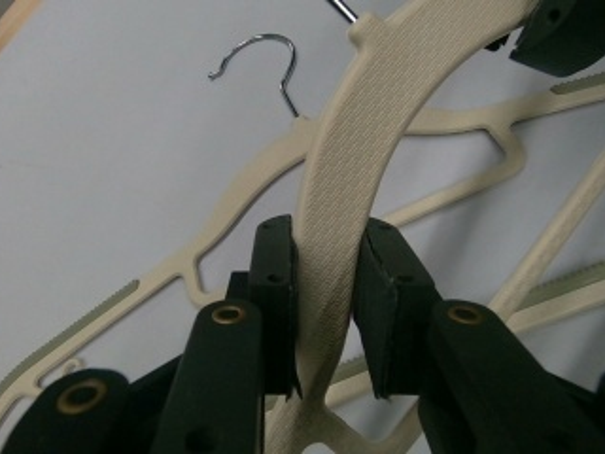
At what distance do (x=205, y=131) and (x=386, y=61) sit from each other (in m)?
0.163

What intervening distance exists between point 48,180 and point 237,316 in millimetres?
231

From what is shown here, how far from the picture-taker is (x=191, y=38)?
10.33 inches

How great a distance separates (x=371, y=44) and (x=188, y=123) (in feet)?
0.571

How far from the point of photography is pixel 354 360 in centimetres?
15.1

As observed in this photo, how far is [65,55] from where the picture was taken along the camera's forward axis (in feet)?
0.973

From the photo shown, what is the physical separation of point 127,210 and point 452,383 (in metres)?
0.196

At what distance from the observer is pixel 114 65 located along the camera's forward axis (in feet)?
0.900

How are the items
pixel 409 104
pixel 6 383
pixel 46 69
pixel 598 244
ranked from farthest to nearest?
pixel 46 69 → pixel 6 383 → pixel 598 244 → pixel 409 104

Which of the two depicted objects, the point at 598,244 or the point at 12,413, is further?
the point at 12,413

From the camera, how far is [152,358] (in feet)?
0.579

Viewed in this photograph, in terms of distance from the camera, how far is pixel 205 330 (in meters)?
0.066

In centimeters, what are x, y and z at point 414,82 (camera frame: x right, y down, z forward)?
(2.2, -2.8, 8.1)

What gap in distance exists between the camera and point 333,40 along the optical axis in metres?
0.227

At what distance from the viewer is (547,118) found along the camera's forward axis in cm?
17.3

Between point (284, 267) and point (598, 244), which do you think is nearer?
point (284, 267)

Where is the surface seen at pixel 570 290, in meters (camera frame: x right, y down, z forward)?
(0.090, 0.021, 0.141)

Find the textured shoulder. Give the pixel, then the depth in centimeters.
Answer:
[354, 142], 8.2 centimeters
